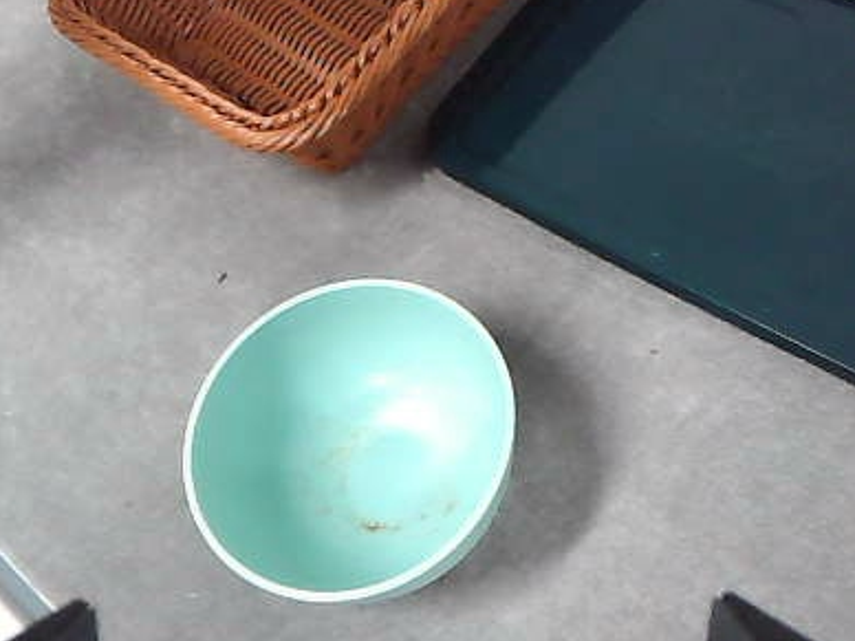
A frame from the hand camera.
Q1. To get the wicker basket @ (294, 40) out of the picture by the shortest sideways route, do I slide it left or right?
A: right B: left
A1. B

Q2. Turned upside down by a half turn, would the image show the dark teal rectangular tray @ (842, 161) in its left half?
A: no B: yes
A2. B

